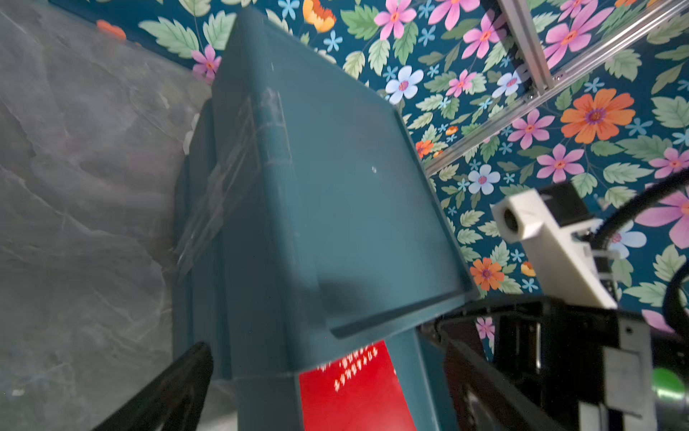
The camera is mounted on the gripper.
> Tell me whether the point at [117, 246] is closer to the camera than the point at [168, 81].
Yep.
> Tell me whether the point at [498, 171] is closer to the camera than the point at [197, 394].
Nope.
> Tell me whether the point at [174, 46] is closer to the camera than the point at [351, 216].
Nope.
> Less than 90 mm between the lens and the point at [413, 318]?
Nope.
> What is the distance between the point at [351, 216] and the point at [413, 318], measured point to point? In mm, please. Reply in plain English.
Around 68 mm, point to point.
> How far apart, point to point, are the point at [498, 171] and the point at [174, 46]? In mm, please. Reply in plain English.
Straight line: 836 mm.
